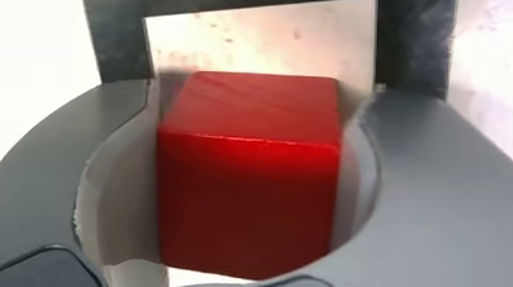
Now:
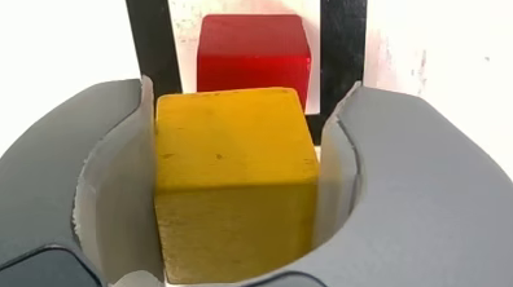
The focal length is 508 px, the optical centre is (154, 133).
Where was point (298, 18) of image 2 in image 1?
[335, 84]
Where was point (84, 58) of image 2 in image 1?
[43, 117]
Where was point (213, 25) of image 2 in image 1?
[208, 86]
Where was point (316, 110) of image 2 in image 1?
hidden
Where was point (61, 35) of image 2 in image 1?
[13, 85]
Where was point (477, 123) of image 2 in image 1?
out of view
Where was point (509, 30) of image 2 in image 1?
out of view
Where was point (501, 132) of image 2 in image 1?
out of view
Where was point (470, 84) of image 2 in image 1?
out of view
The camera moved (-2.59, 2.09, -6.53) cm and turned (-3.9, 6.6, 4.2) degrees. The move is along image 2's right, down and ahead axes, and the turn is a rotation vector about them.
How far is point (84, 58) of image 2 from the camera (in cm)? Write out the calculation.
In image 1: (43, 117)
Lens distortion: small
With the camera's turn undone = (43, 117) rotated by (3.9, -6.6, -4.2) degrees = (-23, 92)
Shift in x = -23 − 84 = -107 px
Pixels from centre = -23 − 154 = -177 px
Depth = (focal length × move right − pixels from centre × move ahead) / shift = (508 × (-2.59) − (-177) × (-6.53)) / (-107) = (-1315.72 − 1155.81) / (-107) = -2471.53 / (-107) = 23.1 cm
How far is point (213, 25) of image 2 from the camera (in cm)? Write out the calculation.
In image 1: (208, 86)
Lens distortion: small
With the camera's turn undone = (208, 86) rotated by (3.9, -6.6, -4.2) degrees = (145, 49)
Shift in x = 145 − 213 = -68 px
Pixels from centre = 145 − 154 = -9 px
Depth = (focal length × move right − pixels from centre × move ahead) / shift = (508 × (-2.59) − (-9) × (-6.53)) / (-68) = (-1315.72 − 58.77) / (-68) = -1374.49 / (-68) = 20.2 cm
